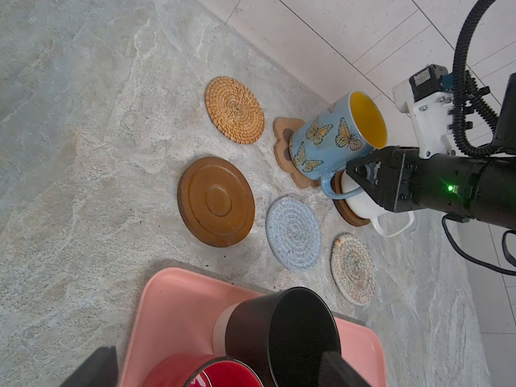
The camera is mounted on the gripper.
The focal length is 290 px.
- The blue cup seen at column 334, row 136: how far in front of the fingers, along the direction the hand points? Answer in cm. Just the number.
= 32.7
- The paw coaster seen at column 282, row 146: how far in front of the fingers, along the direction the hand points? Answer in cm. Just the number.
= 38.9
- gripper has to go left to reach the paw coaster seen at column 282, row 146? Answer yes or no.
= No
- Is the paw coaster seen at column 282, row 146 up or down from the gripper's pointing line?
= down
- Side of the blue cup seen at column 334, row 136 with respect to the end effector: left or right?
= right
